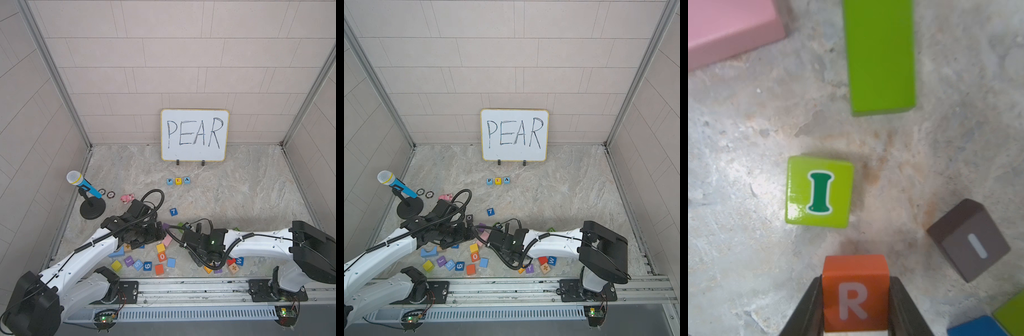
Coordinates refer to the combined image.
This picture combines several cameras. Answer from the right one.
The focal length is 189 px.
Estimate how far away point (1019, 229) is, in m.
0.116
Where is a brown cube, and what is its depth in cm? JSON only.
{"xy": [970, 240], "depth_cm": 9.7}
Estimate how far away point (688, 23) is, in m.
0.078
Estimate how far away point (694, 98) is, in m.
0.094
